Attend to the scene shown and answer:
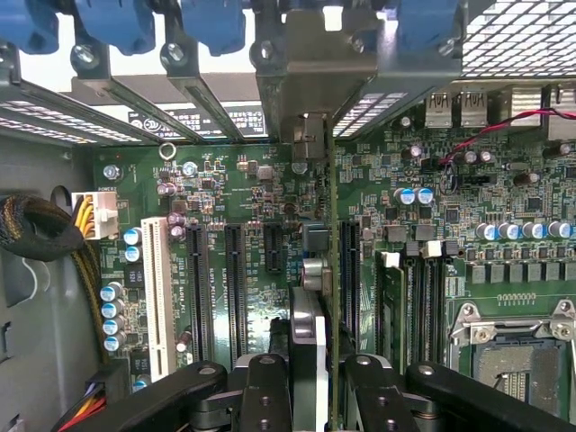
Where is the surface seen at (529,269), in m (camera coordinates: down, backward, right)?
(0.027, -0.193, 0.133)

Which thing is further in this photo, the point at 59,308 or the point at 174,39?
the point at 59,308

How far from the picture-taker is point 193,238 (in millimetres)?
187

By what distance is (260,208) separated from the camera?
191 millimetres

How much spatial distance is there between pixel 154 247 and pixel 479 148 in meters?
0.18

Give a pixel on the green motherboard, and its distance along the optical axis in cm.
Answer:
[224, 189], 18.9 cm

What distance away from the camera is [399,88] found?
0.09 meters

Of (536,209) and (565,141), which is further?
(536,209)

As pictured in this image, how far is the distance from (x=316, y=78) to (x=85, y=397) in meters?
0.18

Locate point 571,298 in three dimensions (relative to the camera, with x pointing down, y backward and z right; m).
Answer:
(0.044, -0.198, 0.161)

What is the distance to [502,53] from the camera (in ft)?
0.41

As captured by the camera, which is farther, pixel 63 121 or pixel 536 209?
pixel 536 209

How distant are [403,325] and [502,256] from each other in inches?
2.81

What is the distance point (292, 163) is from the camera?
0.618ft

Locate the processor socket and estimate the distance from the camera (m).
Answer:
(504,351), 0.198 m

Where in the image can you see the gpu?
(310, 333)

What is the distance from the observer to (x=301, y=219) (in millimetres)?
191

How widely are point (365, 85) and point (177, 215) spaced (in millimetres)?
126

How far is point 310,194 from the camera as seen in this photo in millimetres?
191

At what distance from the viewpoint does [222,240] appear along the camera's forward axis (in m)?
0.19
